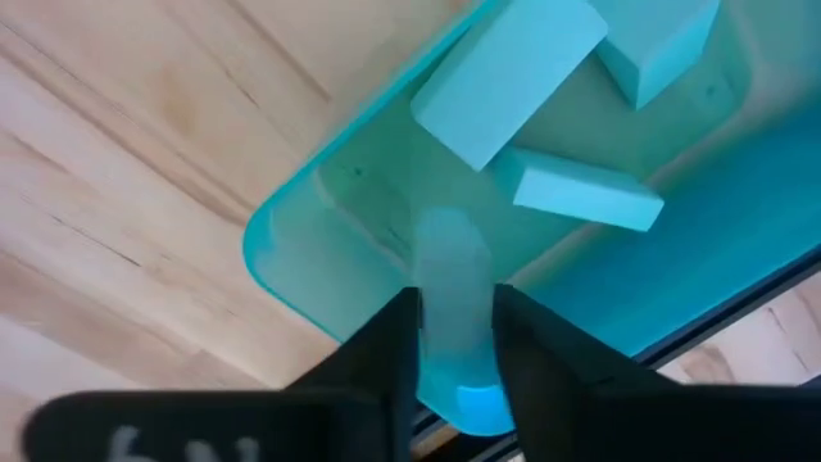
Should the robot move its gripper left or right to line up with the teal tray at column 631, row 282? right
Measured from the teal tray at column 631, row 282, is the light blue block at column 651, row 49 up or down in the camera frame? up
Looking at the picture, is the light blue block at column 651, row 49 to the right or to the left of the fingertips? right
